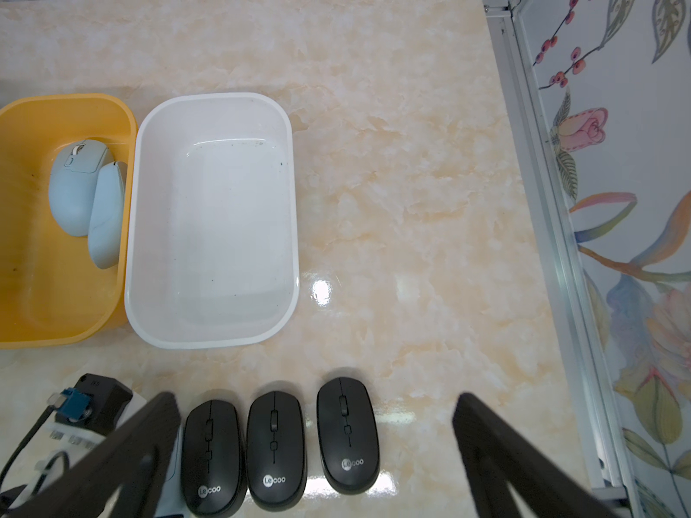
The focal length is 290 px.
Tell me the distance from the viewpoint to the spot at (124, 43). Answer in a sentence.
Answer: The spot at (124, 43) is at a depth of 36.7 cm.
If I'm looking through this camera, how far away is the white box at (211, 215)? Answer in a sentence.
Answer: The white box at (211, 215) sits 33.4 cm from the camera.
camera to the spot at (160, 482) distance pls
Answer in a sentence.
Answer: From where the picture was taken, the spot at (160, 482) is about 8.4 cm away.
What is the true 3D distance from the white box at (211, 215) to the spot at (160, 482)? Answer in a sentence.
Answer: Between the white box at (211, 215) and the spot at (160, 482), the distance is 29.5 cm.
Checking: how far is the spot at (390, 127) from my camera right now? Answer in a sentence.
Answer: Seen from the camera, the spot at (390, 127) lies at a depth of 38.3 cm.
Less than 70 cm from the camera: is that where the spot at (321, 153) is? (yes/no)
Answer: yes
